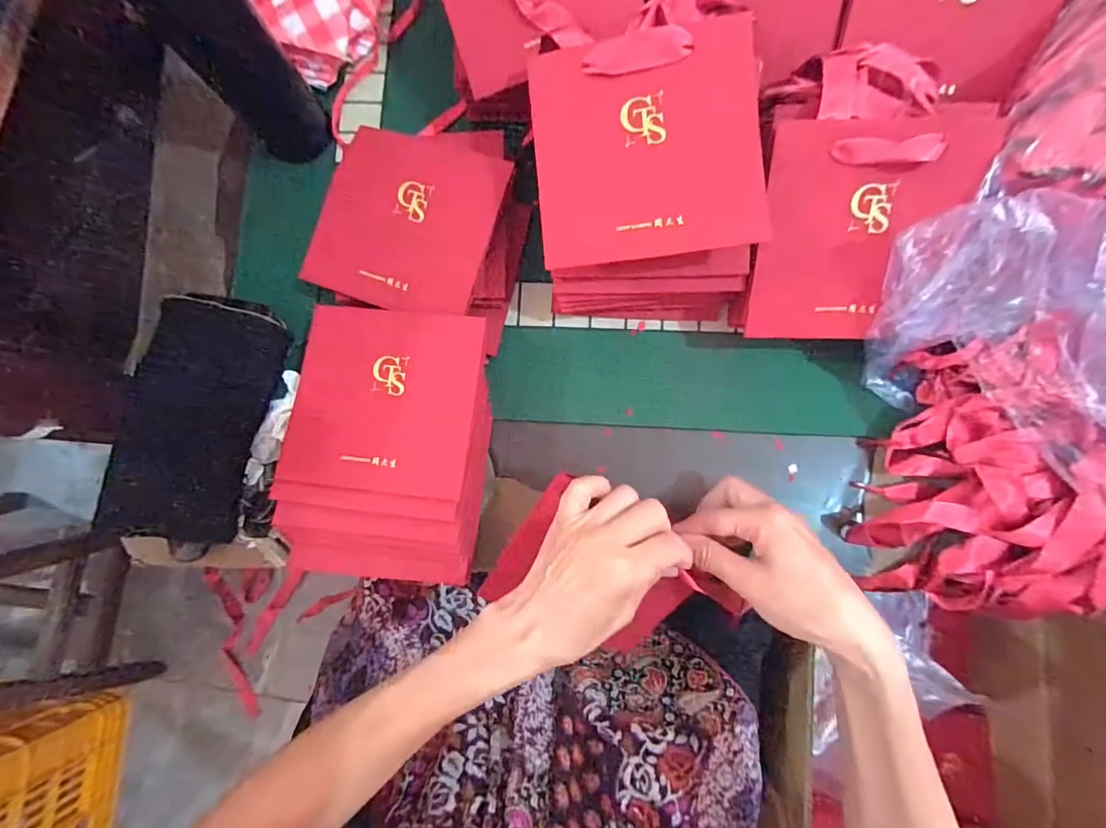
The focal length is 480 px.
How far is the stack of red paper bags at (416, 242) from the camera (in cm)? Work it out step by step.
Opposite edges: (461, 131), (398, 310)
Real size ≈ 15.8 cm
Size in the image = √((461 − 398)² + (310 − 131)²) = 190 px
Depth = focal length × real size ÷ size in the image = 480 × 15.8 ÷ 190 = 39.9 cm
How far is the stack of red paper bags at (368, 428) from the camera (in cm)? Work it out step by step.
Opposite edges: (380, 310), (382, 579)
Real size ≈ 20.8 cm
Size in the image = √((382 − 380)² + (579 − 310)²) = 269 px
Depth = focal length × real size ÷ size in the image = 480 × 20.8 ÷ 269 = 37.1 cm
